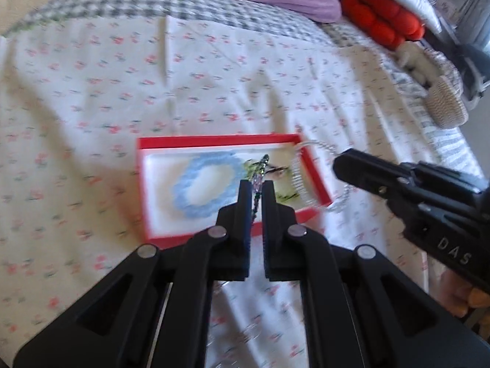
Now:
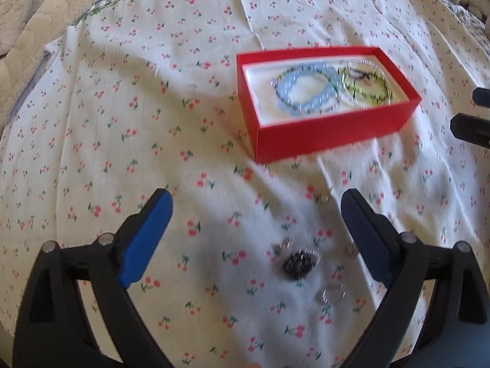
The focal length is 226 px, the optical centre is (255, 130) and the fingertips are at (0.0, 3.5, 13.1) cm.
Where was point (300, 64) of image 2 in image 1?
[206, 153]
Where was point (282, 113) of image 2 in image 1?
[177, 212]
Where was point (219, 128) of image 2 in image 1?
[114, 212]
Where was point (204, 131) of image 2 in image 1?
[100, 214]
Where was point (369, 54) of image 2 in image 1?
[287, 141]
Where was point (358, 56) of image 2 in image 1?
[274, 143]
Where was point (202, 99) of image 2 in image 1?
[102, 174]
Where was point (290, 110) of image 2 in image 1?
[186, 211]
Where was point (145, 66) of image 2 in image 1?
[52, 120]
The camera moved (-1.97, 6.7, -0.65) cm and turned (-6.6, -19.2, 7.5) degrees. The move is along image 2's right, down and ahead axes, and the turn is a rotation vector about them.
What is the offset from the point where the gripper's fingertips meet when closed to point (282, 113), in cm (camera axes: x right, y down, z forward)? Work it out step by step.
Same point in image 1: (177, 212)
Lens distortion: too large to triangulate
Estimated depth ≈ 18.8 cm
Right of the camera = (x - centre x) * depth / focal length = (282 - 255) * 18.8 / 226 = 2.2 cm
Down from the camera = (y - centre y) * depth / focal length = (113 - 130) * 18.8 / 226 = -1.4 cm
From the fingertips = (right, down, depth) - fingertips = (2.2, -1.4, 18.8) - (0.0, 3.5, 13.1) = (2.2, -4.9, 5.7) cm
Between the fingers? no
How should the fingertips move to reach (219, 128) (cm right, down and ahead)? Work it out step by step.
Same point in image 1: (114, 212)
Lens distortion: too large to triangulate
Estimated depth ≈ 20.9 cm
Right of the camera = (x - centre x) * depth / focal length = (219 - 255) * 20.9 / 226 = -3.3 cm
Down from the camera = (y - centre y) * depth / focal length = (128 - 130) * 20.9 / 226 = -0.2 cm
From the fingertips = (right, down, depth) - fingertips = (-3.3, -0.2, 20.9) - (0.0, 3.5, 13.1) = (-3.3, -3.7, 7.8) cm
Between the fingers? no
